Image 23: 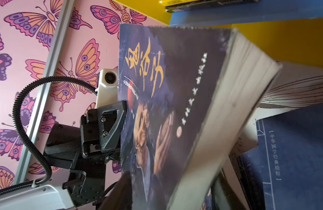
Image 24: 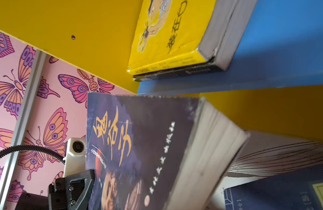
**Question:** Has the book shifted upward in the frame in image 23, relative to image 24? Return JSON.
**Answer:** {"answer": "yes"}

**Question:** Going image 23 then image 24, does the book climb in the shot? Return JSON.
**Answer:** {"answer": "no"}

